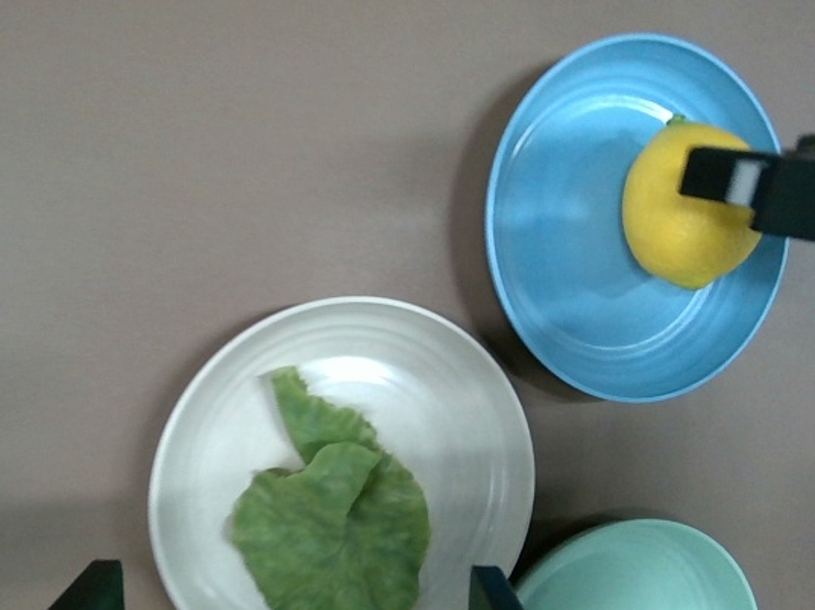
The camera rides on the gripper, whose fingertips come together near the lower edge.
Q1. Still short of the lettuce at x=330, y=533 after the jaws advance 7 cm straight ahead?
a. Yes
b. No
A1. a. Yes

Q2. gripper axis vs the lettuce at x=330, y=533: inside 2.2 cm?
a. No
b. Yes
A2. a. No

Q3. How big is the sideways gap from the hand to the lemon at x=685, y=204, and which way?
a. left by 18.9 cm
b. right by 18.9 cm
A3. b. right by 18.9 cm

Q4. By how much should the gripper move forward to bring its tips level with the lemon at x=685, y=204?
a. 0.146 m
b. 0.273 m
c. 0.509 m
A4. a. 0.146 m

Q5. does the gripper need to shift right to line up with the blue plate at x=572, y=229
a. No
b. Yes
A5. b. Yes

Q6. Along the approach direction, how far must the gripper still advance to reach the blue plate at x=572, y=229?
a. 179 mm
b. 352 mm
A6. a. 179 mm

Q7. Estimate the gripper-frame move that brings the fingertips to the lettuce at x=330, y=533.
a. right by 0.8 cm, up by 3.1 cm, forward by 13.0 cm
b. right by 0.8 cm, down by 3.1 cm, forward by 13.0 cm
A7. b. right by 0.8 cm, down by 3.1 cm, forward by 13.0 cm

